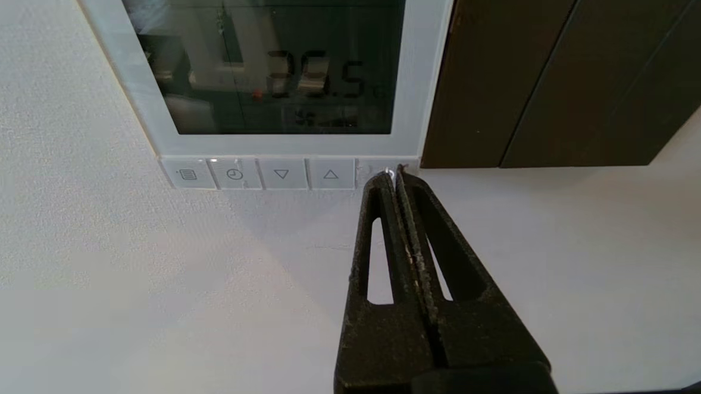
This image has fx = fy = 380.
Can you tell how far the dark plate at pixel (x=553, y=75) is from the camera?
10.1cm
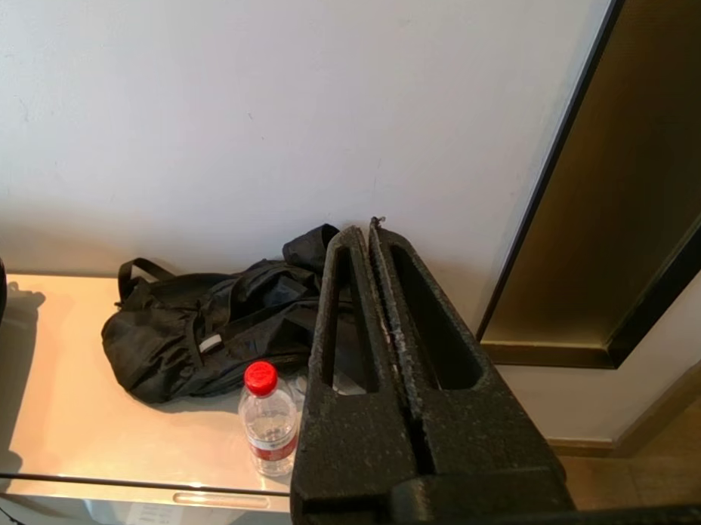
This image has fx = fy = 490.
Can you tell how far the black bag at pixel (x=207, y=333) is from the camera?
66.8cm
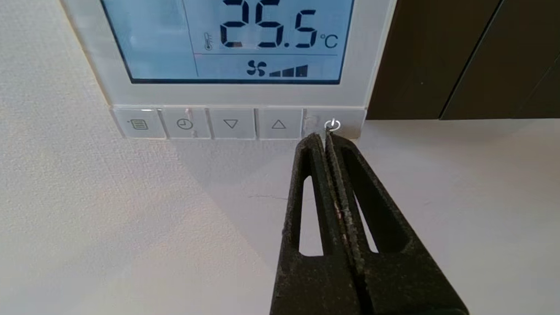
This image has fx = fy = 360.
Can you tell how far pixel (x=475, y=98) is from the camera?
12.1cm
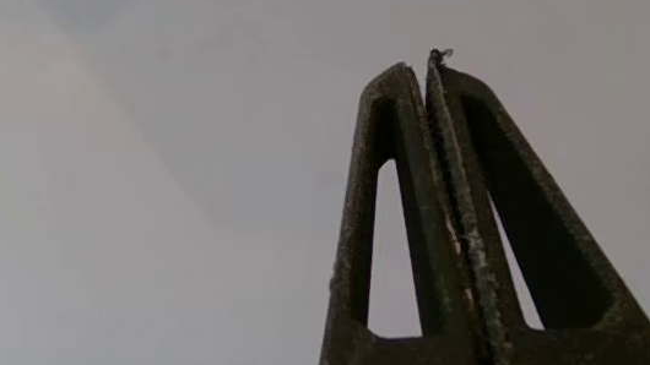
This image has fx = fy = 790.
Can you tell how far pixel (x=412, y=38) is from the camera?
37.6cm
